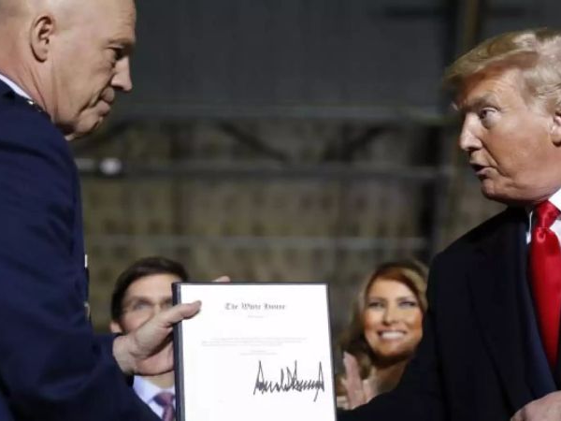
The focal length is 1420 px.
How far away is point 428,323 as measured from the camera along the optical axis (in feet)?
10.5

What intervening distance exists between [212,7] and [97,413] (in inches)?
190

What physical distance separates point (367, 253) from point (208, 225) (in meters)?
0.81

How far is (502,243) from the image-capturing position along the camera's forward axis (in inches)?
120

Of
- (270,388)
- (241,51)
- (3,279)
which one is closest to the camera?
(3,279)

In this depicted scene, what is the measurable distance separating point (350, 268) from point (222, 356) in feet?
14.3

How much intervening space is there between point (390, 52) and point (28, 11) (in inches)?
182

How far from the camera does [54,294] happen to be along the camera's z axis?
2.11 metres

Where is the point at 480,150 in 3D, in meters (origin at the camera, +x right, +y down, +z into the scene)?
(0.42, -0.13, 2.97)

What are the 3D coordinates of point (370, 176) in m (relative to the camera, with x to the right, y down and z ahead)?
(0.43, -0.16, 6.84)

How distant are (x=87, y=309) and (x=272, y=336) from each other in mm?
626

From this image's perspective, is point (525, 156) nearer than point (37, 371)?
No

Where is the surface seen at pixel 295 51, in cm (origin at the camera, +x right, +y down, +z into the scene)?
(7, -76, 686)

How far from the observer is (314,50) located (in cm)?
683

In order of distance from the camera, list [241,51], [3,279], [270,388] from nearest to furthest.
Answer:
1. [3,279]
2. [270,388]
3. [241,51]

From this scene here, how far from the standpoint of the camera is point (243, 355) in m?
2.78

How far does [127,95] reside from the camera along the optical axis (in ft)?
22.2

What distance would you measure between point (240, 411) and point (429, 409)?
565mm

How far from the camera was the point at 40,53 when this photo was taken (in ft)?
7.54

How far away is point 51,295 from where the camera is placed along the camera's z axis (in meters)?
2.10

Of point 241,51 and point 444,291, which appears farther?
point 241,51

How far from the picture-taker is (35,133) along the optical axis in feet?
7.17

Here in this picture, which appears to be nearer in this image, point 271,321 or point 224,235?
point 271,321
